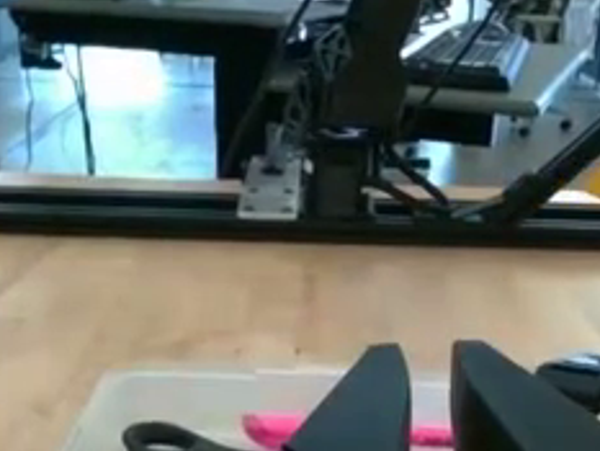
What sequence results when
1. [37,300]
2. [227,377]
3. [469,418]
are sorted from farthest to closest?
[37,300]
[227,377]
[469,418]

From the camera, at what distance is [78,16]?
1198mm

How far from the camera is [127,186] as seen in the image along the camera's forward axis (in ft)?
2.656

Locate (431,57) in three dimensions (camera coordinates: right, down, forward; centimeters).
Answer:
(16.9, -21.5, 106.5)

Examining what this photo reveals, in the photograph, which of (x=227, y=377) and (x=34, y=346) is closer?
(x=227, y=377)

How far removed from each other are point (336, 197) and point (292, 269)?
0.086 meters

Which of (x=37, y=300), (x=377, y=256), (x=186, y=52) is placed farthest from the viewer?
(x=186, y=52)

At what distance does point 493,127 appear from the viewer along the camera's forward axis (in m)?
1.007

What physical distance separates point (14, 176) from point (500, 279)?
1.580ft

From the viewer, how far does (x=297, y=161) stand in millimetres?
817

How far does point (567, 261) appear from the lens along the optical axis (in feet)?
2.277

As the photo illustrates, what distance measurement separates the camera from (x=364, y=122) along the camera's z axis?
657mm

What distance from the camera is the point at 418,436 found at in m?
0.419

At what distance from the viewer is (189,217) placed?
0.717 m

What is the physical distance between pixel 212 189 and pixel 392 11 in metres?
0.294

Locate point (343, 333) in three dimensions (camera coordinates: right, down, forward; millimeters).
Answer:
(30, 72, 559)

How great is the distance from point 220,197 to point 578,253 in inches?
12.70

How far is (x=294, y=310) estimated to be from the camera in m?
0.594

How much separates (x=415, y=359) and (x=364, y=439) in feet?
1.504

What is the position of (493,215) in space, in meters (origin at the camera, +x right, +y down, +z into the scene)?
(0.167, -0.009, 0.714)

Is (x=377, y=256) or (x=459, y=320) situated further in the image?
(x=377, y=256)

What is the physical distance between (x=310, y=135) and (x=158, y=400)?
29.2 cm

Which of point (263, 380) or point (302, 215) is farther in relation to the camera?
point (302, 215)
